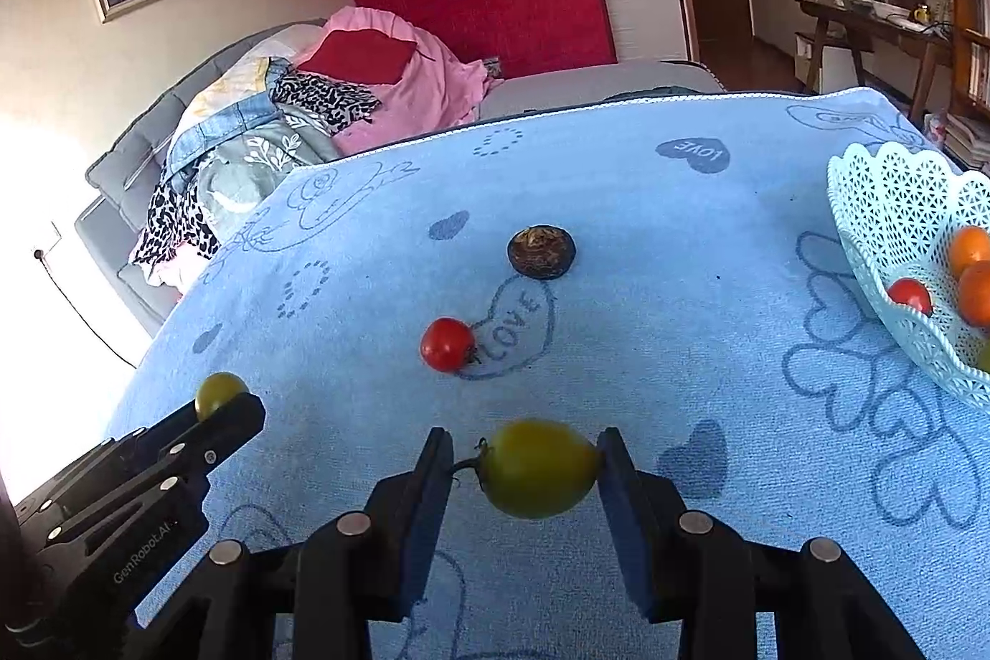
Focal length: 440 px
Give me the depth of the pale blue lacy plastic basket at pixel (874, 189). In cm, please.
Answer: About 20.0 centimetres
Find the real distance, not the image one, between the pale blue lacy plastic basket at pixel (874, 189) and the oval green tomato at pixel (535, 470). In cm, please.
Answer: About 27.0 centimetres
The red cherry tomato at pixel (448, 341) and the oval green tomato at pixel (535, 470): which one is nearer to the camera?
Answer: The oval green tomato
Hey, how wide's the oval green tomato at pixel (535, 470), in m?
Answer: About 0.027 metres
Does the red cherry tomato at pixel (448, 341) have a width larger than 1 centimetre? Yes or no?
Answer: Yes
